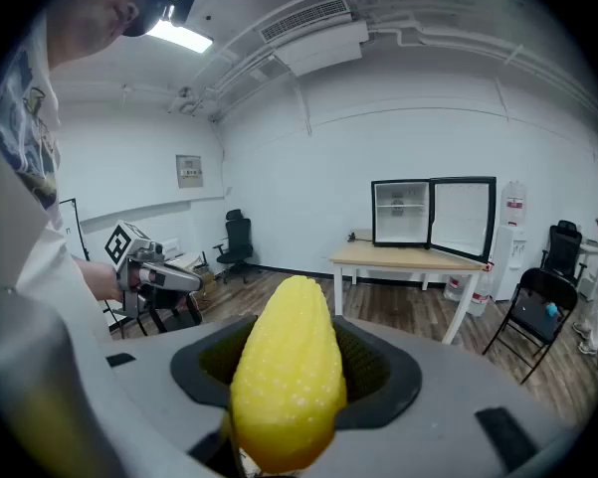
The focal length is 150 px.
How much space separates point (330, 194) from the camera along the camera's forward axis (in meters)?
1.837

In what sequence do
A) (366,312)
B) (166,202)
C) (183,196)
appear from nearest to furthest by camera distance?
(366,312) → (166,202) → (183,196)

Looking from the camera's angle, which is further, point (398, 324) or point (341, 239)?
point (341, 239)

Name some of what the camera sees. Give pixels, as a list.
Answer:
- corn (289,375)

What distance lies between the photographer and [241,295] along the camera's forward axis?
1.935 metres

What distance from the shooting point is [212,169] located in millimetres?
2380

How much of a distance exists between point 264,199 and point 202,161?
1.346 m

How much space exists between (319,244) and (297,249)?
1.276 ft

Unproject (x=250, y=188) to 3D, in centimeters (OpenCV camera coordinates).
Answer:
(-81.4, -85.4, 238.2)

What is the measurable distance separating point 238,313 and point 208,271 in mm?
1081

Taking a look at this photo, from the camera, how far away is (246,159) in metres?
2.277

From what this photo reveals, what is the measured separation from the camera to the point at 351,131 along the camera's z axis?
1520 mm

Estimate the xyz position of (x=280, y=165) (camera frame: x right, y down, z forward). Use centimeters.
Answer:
(-27.0, -106.8, 204.3)

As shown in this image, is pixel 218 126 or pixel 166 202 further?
pixel 218 126

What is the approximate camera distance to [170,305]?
0.210 m

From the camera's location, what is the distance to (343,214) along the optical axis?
1827 mm

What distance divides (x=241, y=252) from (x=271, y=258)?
1.728 ft

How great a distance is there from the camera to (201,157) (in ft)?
7.076
